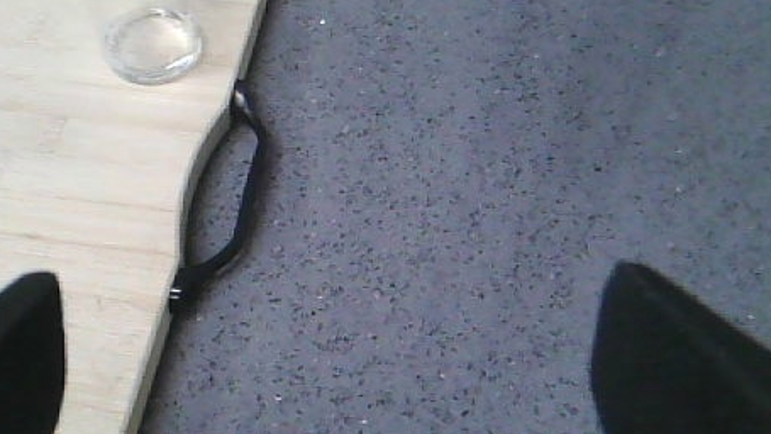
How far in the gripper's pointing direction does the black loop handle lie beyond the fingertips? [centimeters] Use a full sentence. In the pointing direction, the distance still to close between the jaws and the black loop handle is 17.4cm.
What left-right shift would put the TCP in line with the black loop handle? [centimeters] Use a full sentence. In the left-right direction, the black loop handle is displaced from the claw by 5.6cm to the left.
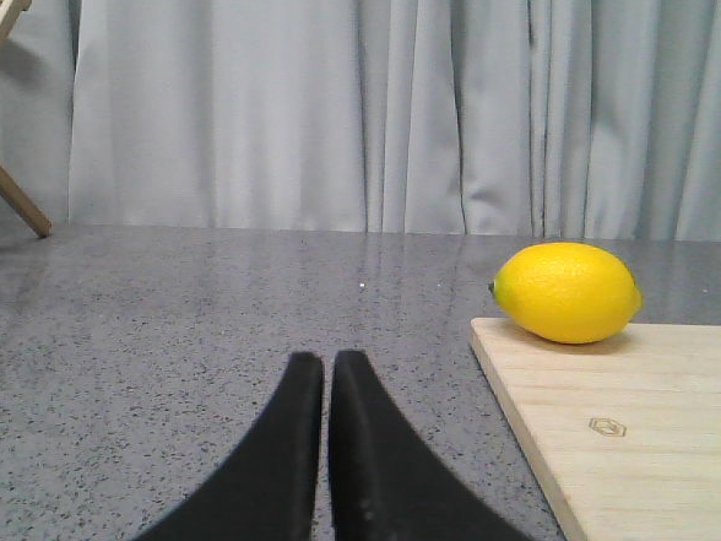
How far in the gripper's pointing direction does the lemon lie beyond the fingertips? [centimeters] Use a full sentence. In the pointing direction, the distance still to close between the jaws and the lemon is 23.0cm.
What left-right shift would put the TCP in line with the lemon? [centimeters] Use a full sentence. In the left-right direction, the lemon is displaced from the claw by 14.9cm to the right.
